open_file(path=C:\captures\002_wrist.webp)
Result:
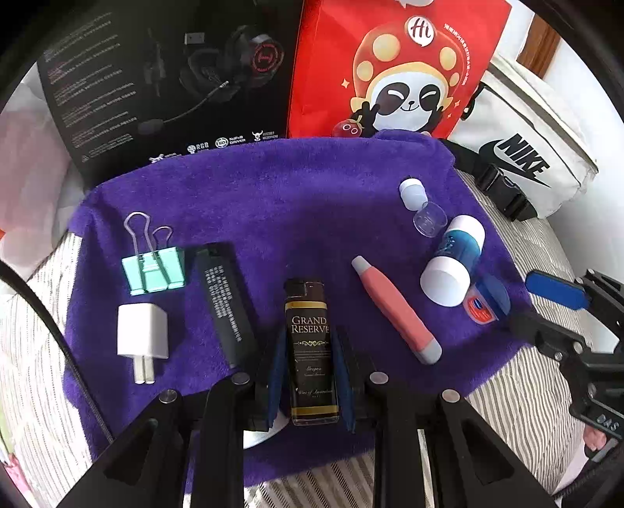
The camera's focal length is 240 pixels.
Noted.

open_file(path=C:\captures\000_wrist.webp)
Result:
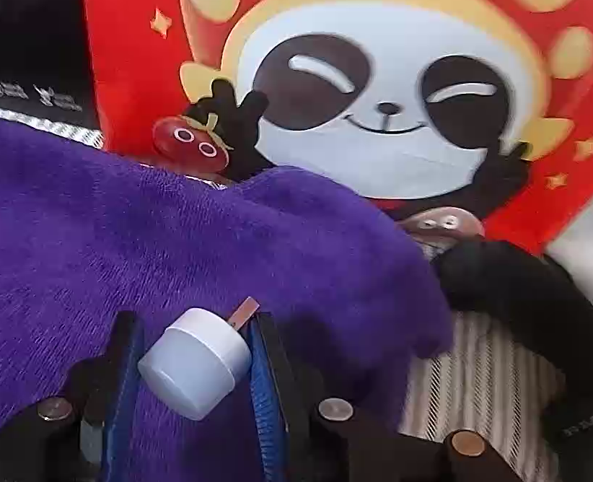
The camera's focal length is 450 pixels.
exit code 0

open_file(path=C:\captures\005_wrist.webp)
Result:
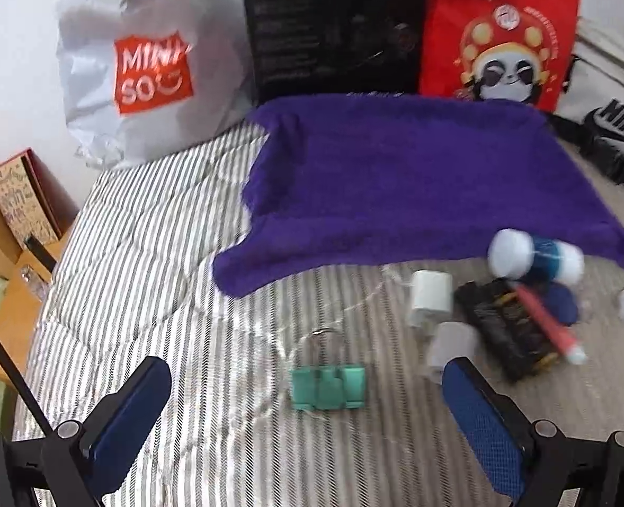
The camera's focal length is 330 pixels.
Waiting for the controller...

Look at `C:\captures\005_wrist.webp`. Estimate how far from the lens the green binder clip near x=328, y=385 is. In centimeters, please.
17.5
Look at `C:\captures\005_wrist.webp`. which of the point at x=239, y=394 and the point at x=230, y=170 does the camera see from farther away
point at x=230, y=170
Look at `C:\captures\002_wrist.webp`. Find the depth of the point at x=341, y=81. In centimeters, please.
15.5
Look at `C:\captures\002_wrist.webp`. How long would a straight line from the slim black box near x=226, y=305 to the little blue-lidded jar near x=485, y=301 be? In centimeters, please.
17.7
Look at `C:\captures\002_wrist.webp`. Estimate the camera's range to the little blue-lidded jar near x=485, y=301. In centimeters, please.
14.0
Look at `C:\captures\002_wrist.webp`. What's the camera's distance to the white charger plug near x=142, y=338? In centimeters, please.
10.1
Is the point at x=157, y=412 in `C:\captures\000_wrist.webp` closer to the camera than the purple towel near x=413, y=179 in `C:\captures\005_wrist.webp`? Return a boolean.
true
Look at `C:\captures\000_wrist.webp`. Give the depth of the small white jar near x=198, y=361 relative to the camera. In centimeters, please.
10.3
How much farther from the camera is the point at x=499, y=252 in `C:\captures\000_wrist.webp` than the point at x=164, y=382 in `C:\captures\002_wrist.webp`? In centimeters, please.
7.1
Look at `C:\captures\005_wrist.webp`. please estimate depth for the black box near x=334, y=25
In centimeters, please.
30.5
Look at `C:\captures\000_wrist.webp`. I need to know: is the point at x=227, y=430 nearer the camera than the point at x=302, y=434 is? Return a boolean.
false
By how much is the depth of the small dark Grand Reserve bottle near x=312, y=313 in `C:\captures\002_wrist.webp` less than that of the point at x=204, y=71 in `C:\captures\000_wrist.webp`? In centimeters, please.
2.2
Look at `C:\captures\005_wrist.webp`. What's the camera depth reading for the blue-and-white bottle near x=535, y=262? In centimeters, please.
19.1
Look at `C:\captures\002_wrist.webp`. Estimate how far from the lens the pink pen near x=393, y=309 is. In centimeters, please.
14.4
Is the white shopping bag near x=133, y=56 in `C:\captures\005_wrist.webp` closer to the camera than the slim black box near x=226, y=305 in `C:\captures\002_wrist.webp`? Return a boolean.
false
